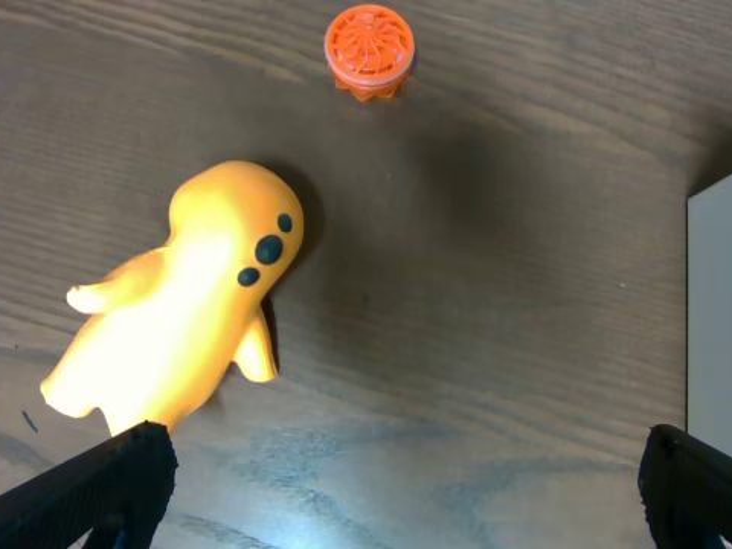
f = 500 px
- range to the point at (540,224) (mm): 285
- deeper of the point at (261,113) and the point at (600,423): point at (261,113)
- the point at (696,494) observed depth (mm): 73
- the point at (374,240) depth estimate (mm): 284
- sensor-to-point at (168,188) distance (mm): 292
